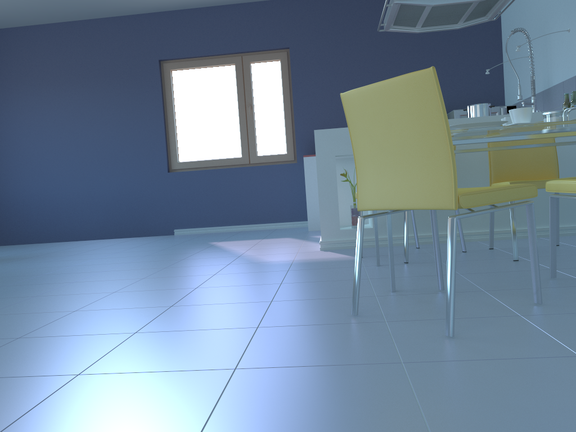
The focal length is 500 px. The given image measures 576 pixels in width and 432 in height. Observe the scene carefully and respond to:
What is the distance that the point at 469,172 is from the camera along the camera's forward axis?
3.22 m

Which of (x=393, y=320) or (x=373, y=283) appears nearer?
(x=393, y=320)

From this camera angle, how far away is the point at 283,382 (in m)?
1.07

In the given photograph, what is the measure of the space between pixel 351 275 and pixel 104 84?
4475mm

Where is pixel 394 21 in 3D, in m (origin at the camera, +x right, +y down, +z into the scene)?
(0.78, -1.43, 3.66)

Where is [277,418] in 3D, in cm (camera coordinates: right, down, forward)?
(-2, 37, 90)

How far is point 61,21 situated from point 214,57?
179 centimetres

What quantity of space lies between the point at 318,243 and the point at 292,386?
271 cm

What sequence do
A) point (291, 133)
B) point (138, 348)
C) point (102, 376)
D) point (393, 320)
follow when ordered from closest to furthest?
point (102, 376), point (138, 348), point (393, 320), point (291, 133)

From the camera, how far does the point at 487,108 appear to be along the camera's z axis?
3340 millimetres

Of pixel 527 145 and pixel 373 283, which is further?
pixel 527 145

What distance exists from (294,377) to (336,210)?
227 centimetres

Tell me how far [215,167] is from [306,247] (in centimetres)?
242

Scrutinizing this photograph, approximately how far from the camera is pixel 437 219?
326 centimetres

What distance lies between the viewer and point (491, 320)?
1.43 m

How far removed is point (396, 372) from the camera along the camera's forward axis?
3.57ft

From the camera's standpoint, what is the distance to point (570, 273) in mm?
2008

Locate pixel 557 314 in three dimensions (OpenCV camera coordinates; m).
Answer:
(0.78, 0.29, 1.44)

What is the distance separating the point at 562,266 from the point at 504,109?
125 inches

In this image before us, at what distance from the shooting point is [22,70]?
574 centimetres

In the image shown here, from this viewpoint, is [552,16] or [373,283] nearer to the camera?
[373,283]

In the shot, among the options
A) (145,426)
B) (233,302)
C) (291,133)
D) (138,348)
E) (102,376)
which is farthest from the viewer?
(291,133)

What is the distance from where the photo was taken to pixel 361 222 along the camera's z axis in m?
1.58
